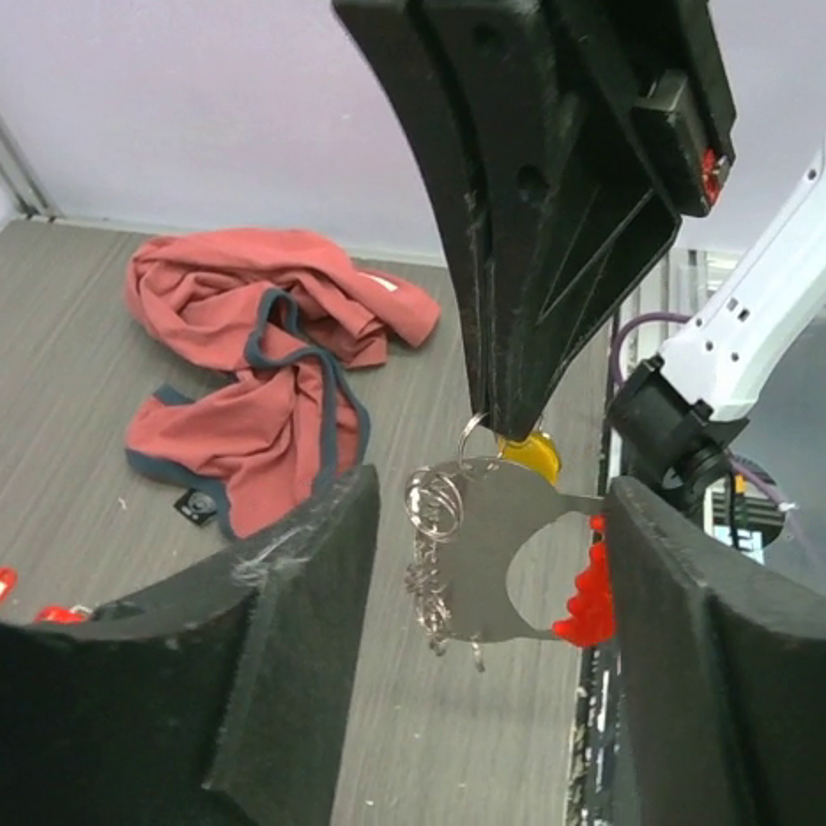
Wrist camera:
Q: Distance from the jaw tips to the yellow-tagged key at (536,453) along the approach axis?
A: 4 cm.
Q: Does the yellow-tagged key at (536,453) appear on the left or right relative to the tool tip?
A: Right.
